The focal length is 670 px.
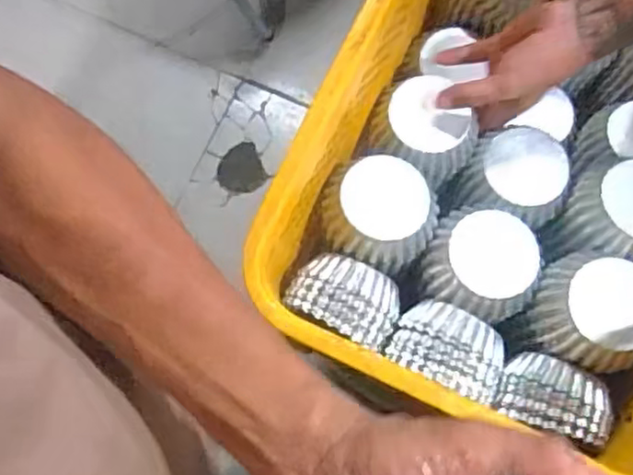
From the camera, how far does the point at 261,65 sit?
1.443 meters

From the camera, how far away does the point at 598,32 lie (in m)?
0.554

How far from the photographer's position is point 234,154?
4.510 ft

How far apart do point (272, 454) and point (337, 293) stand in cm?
28.2

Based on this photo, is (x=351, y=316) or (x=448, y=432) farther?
(x=351, y=316)

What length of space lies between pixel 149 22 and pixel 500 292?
110.7 centimetres

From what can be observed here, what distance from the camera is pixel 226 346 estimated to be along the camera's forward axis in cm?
30.1

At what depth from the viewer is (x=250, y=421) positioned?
0.294 m

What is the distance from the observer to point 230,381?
0.296m

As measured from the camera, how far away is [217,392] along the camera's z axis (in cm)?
29.9

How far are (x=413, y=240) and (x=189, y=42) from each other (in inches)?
39.85

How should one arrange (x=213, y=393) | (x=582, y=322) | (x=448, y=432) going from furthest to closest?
1. (x=582, y=322)
2. (x=213, y=393)
3. (x=448, y=432)

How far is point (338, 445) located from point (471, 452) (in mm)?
55

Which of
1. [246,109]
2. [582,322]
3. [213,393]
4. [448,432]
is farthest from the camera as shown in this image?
[246,109]

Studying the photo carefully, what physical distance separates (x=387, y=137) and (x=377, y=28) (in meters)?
0.132

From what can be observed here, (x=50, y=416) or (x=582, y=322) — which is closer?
(x=50, y=416)

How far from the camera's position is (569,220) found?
0.622 meters

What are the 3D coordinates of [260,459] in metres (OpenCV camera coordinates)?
(-0.025, 0.098, 0.296)

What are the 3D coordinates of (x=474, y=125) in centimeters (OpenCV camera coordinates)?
(15.3, -10.8, 64.8)

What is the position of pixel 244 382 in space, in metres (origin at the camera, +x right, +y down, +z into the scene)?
(-0.032, 0.064, 0.296)

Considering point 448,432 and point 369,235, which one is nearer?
point 448,432

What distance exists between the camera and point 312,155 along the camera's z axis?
20.14 inches

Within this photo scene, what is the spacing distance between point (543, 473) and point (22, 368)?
203 millimetres
